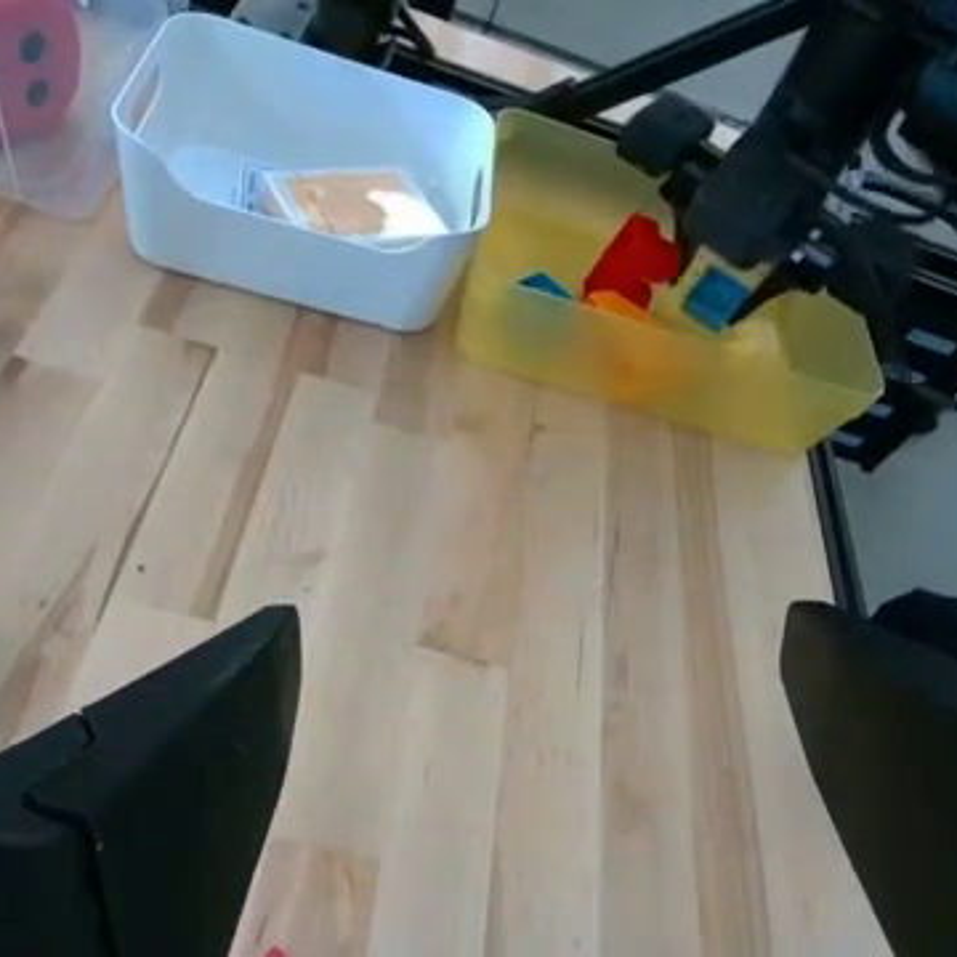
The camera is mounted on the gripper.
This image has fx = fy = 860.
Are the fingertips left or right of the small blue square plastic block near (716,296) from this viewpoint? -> Left
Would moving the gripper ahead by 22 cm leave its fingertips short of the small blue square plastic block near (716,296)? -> Yes
